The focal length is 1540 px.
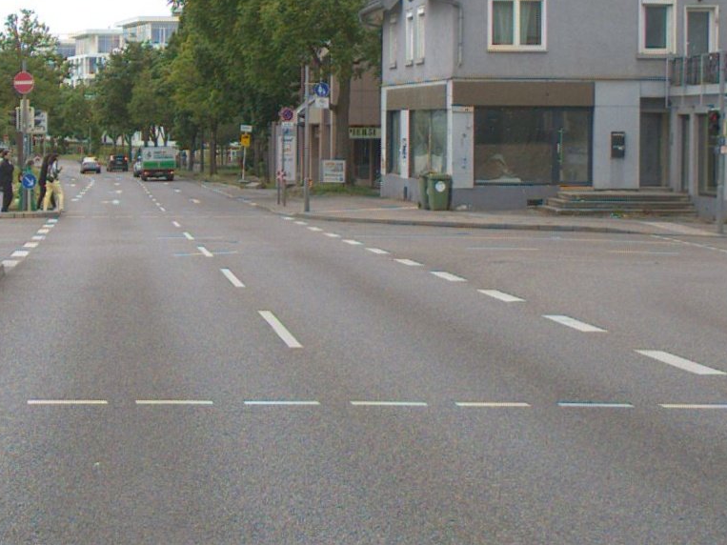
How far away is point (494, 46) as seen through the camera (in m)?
44.4

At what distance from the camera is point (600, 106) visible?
45.0 metres

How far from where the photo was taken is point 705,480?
801 centimetres

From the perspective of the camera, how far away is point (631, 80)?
45.0 meters

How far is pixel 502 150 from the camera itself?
2202 inches

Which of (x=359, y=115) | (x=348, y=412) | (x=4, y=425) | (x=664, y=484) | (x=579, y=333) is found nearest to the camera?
(x=664, y=484)

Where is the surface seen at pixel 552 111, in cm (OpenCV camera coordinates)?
(538, -440, 4495)

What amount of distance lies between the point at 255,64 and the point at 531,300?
143ft

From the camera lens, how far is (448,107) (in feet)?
148

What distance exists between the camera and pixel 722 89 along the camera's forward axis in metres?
38.4

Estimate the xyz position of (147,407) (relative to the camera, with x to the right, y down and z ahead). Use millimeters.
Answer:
(-1360, 810, 9686)

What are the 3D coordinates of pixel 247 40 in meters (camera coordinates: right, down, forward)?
(-4.51, -8.67, 59.86)

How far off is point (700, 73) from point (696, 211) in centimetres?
361

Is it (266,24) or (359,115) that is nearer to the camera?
(266,24)

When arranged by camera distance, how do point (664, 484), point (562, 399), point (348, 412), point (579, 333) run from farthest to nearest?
point (579, 333), point (562, 399), point (348, 412), point (664, 484)

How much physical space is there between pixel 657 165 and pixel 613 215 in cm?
420

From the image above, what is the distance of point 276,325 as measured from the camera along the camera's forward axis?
14.7m

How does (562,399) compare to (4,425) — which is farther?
(562,399)

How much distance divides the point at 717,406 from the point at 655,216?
107 feet

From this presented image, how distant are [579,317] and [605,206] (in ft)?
91.2

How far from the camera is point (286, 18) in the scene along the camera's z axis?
5823 centimetres

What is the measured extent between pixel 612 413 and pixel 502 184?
115 feet

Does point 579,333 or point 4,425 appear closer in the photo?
point 4,425
